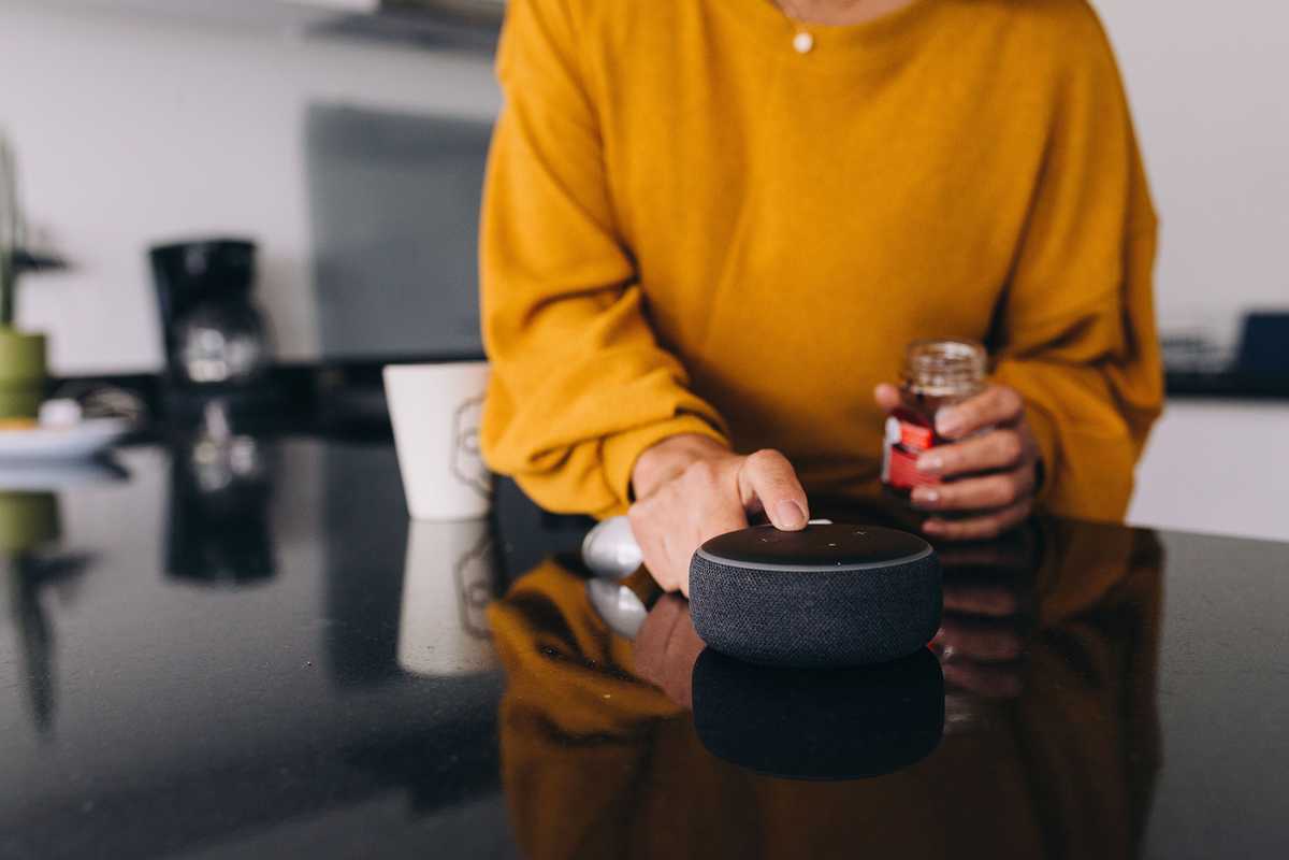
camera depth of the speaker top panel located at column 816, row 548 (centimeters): 57.4
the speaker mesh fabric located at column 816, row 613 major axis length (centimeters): 9.6
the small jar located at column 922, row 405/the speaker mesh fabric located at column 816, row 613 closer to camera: speaker mesh fabric
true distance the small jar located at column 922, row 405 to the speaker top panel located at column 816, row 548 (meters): 0.370
